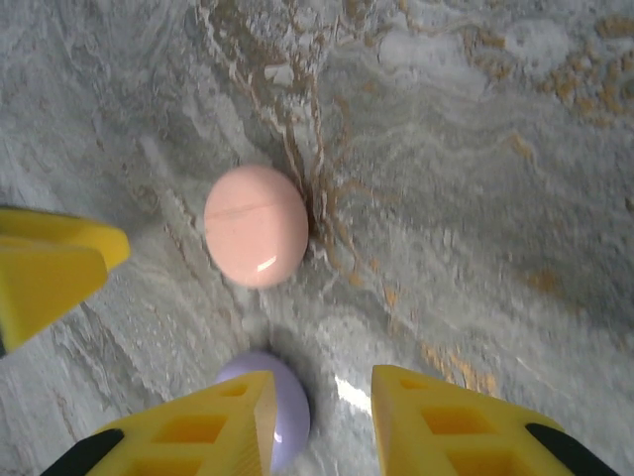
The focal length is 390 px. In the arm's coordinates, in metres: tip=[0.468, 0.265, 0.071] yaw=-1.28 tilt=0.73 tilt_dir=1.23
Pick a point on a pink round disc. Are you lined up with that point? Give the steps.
Pink round disc: pixel (256, 218)
Spot straight below the gripper: (408, 333)
Error right in the picture: about -0.050 m
Error up in the picture: about 0.041 m
Picture right, in the arm's axes = (cos(yaw), sin(yaw)) = (cos(-1.28), sin(-1.28)) = (0.287, -0.958)
Picture up, in the arm's axes = (-sin(yaw), cos(yaw)) = (0.958, 0.287)
Move = error right * picture right + error up * picture up = -0.050 * (0.287, -0.958) + 0.041 * (0.958, 0.287) = (0.025, 0.060) m
New position = tip + move = (0.468, 0.265) + (0.025, 0.060) = (0.493, 0.325) m
Distance to move = sqrt(0.025^2 + 0.060^2) = 0.065 m
Lined up (within 0.02 m)? 0.065 >= 0.02, so no
